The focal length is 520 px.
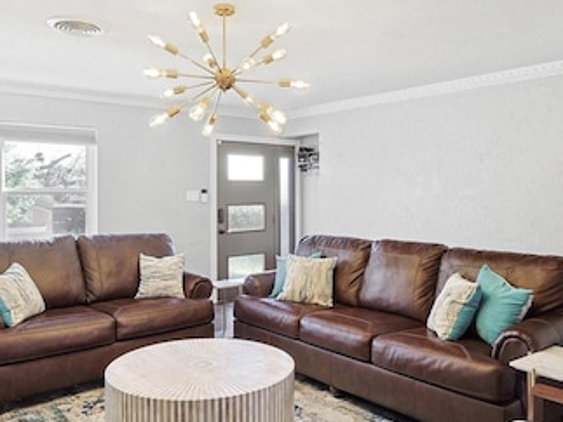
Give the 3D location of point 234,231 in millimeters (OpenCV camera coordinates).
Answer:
(-594, 245, 6617)

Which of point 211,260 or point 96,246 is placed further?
point 211,260

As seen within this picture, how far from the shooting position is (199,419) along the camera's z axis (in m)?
2.30

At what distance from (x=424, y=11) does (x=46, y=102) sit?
12.5 feet

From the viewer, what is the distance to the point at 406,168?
17.8ft

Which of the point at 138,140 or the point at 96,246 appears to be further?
the point at 138,140

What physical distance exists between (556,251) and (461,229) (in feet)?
2.93

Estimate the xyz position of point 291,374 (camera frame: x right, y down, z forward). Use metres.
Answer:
(0.05, 0.82, 2.66)

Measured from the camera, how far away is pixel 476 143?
481 cm

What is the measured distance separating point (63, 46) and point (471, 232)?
3.80 metres

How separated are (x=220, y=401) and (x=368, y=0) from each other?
217 cm

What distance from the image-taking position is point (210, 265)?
641 cm

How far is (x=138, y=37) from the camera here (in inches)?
136

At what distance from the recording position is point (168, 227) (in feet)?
19.7

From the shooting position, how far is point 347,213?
6.13m

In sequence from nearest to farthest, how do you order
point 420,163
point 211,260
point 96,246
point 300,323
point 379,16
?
point 379,16 < point 300,323 < point 96,246 < point 420,163 < point 211,260

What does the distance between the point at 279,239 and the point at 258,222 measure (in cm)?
45

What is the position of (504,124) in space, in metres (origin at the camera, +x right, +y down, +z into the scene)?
(1.98, -0.77, 4.60)

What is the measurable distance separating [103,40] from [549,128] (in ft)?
11.6

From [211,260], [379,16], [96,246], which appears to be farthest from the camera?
[211,260]

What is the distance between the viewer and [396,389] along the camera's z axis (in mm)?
3129

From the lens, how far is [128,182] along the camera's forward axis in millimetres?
5699

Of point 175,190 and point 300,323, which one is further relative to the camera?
point 175,190
